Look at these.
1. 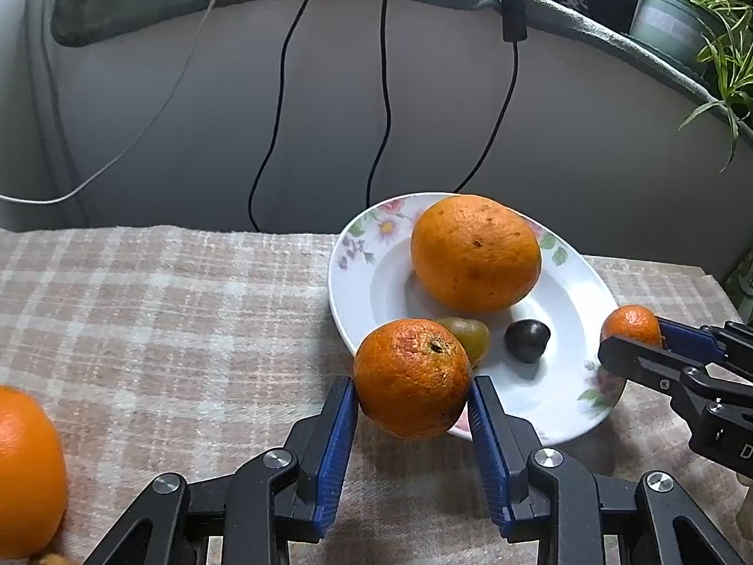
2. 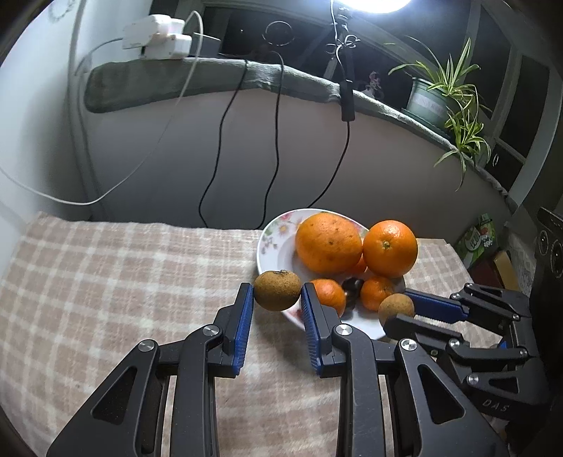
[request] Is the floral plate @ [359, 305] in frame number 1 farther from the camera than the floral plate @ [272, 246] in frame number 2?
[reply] No.
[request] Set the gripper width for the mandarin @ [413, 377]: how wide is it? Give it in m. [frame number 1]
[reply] Approximately 0.035 m.
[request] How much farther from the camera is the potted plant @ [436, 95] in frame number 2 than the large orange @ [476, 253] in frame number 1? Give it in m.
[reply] 0.135 m.
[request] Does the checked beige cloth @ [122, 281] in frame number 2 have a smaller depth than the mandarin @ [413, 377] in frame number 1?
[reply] No.
